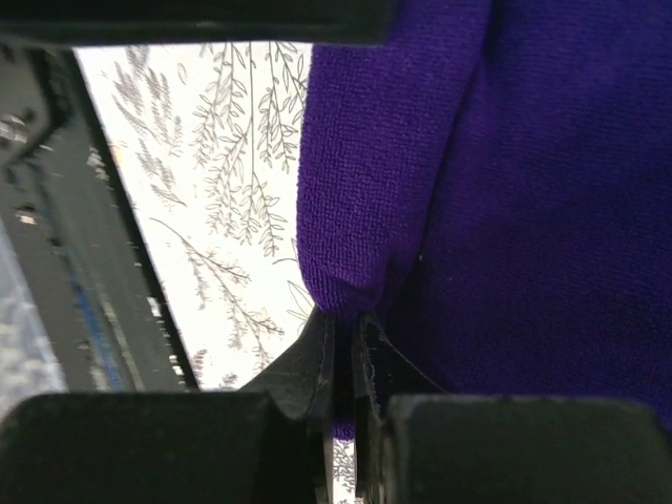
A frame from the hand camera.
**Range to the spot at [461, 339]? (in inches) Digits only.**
5.6

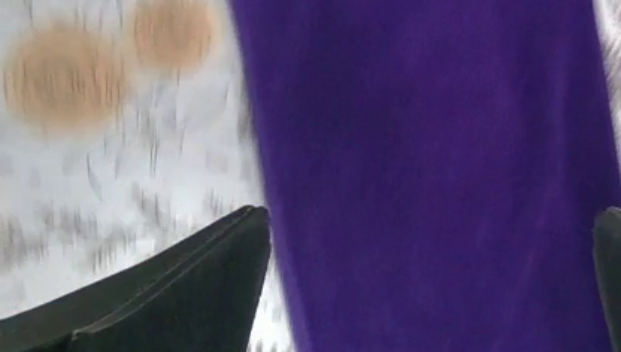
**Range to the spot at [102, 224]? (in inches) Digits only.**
10.0

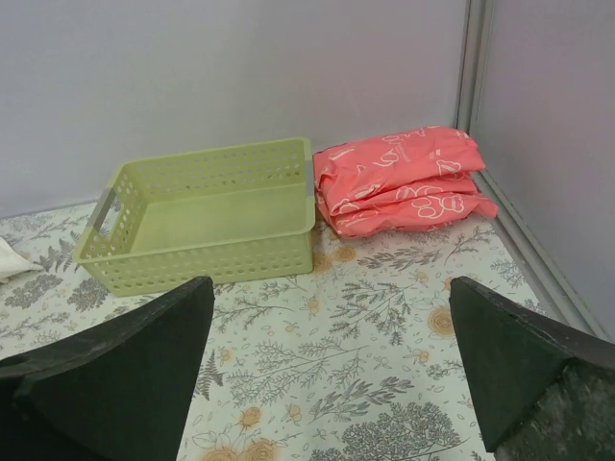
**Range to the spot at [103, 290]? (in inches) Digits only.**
22.7

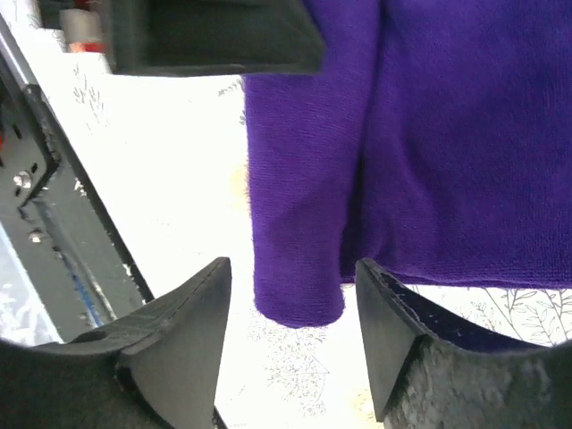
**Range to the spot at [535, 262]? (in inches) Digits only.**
6.0

